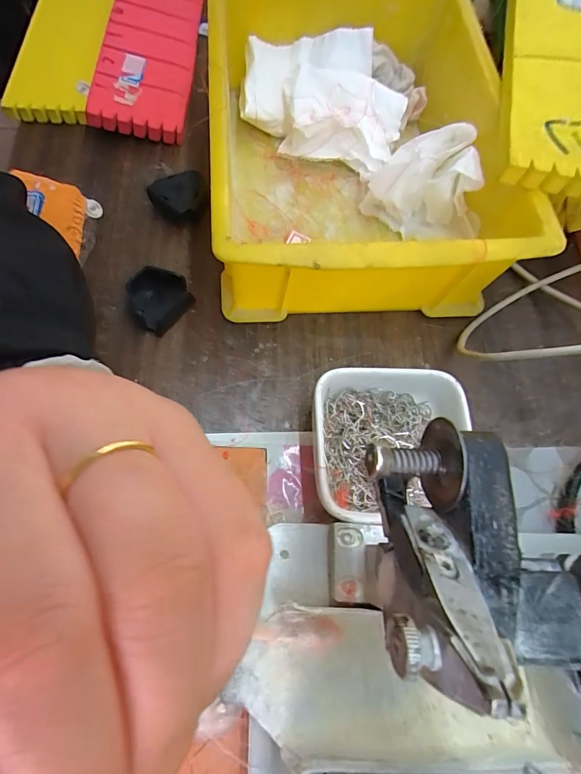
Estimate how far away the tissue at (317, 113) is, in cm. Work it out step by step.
Edges: (239, 103), (411, 103)
Actual span ≈ 13.1 cm
Span in the image = 411 − 239 = 172 px
Focal length ≈ 400 px
Distance from the camera = focal length × actual span / span in the image = 400 × 13.1 / 172 = 30.5 cm
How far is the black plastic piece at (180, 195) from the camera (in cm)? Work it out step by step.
Edges: (146, 193), (207, 193)
Actual span ≈ 4.4 cm
Span in the image = 207 − 146 = 61 px
Distance from the camera = focal length × actual span / span in the image = 400 × 4.4 / 61 = 28.9 cm
